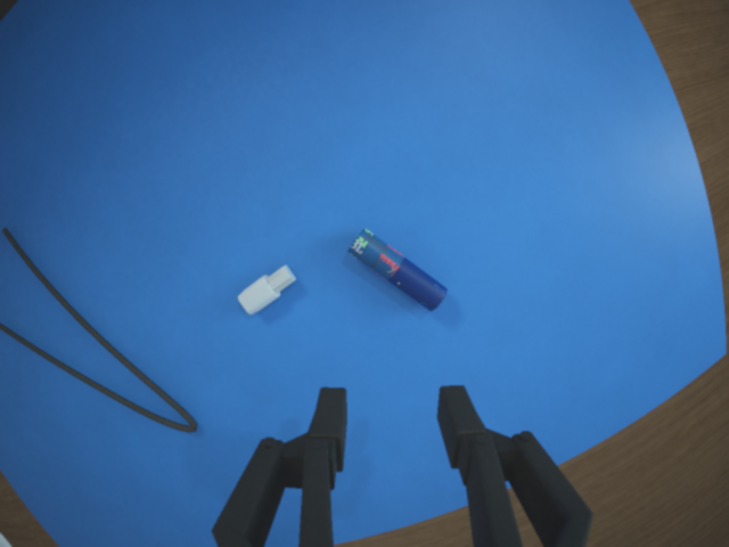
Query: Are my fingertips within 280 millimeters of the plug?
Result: yes
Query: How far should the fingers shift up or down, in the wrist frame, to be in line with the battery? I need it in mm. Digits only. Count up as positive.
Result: +37
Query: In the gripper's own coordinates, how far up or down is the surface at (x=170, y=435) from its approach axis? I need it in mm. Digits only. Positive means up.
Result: -113
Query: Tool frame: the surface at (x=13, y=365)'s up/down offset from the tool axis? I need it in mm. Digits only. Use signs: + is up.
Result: -74
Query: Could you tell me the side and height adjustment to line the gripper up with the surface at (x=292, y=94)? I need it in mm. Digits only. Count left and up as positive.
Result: +60, +150
